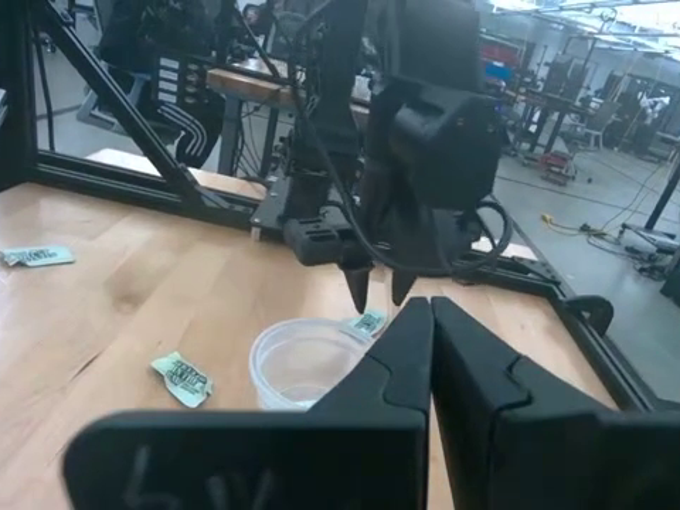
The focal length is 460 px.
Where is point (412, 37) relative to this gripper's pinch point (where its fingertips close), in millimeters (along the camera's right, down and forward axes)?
(32, -174, 216)

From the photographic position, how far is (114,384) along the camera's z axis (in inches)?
13.82

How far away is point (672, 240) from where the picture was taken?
11.691 ft

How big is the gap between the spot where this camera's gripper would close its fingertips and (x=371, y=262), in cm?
29.7

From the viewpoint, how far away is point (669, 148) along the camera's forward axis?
4.257 m

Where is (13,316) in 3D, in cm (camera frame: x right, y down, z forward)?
(-26.1, 4.9, 39.4)

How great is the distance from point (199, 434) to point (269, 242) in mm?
578

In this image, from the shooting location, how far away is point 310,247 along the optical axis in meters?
0.370

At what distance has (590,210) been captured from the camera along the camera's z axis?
4.154 m

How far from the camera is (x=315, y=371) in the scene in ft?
1.266

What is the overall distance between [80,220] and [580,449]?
609 millimetres

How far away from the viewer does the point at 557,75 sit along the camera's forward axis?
4.526m

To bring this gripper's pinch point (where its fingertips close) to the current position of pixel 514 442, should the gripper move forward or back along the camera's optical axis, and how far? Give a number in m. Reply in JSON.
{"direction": "back", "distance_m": 0.052}

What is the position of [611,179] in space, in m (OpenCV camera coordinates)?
(2.799, -0.784, 4.479)

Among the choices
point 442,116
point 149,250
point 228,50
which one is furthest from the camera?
point 228,50

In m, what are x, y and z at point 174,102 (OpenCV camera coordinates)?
(-0.679, -0.633, 1.973)

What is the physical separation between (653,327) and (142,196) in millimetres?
2972

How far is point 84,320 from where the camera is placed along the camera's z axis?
0.405 metres

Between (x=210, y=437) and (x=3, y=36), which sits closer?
(x=210, y=437)

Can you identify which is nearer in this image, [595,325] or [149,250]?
[149,250]

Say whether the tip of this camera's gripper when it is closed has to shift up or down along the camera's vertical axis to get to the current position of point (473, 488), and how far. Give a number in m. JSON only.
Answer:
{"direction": "down", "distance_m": 0.019}

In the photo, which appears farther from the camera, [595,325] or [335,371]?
[595,325]

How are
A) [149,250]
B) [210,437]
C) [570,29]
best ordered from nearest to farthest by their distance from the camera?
[210,437] < [149,250] < [570,29]

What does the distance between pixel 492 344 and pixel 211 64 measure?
2027 mm

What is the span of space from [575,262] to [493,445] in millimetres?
3666

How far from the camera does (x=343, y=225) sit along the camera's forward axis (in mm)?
394

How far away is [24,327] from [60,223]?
0.194 m
